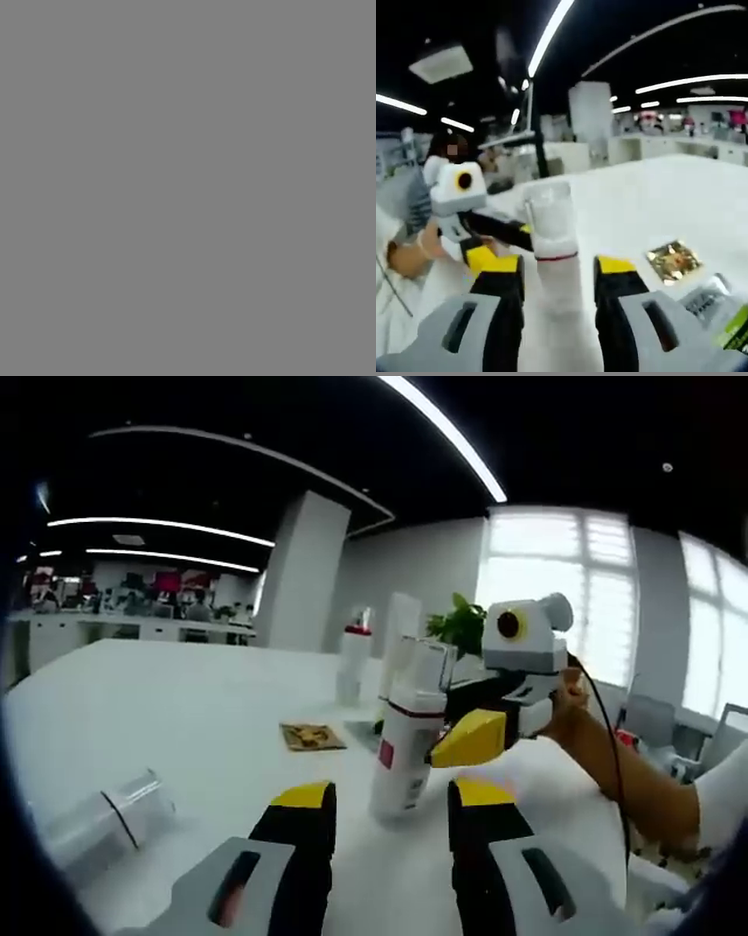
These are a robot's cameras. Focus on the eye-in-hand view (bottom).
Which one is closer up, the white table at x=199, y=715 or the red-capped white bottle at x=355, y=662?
white table
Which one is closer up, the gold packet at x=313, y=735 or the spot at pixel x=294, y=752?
spot at pixel x=294, y=752
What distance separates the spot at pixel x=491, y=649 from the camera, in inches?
8.8
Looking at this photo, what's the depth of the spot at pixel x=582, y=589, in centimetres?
170.1
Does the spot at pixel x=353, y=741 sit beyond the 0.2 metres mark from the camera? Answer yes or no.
yes
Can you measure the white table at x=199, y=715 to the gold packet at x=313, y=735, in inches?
5.9
